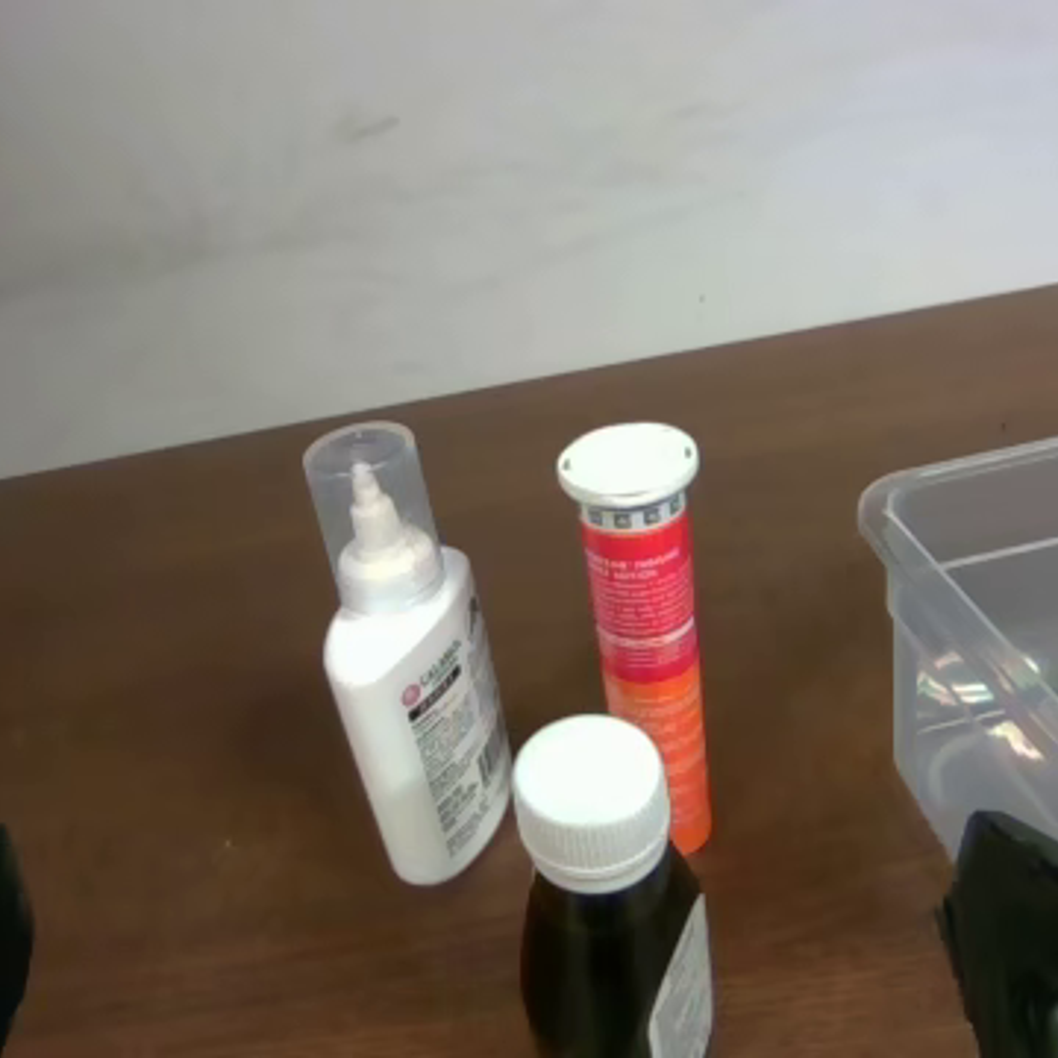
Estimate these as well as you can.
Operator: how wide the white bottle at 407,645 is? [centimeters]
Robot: I'd estimate 4.7 centimeters.
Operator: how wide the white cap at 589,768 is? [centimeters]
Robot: I'd estimate 2.9 centimeters.
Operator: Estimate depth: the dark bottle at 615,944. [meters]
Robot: It's roughly 0.184 meters from the lens.
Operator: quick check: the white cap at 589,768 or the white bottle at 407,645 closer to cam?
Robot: The white cap is closer to the camera.
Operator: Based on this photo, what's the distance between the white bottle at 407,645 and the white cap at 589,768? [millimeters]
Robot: roughly 83 millimeters
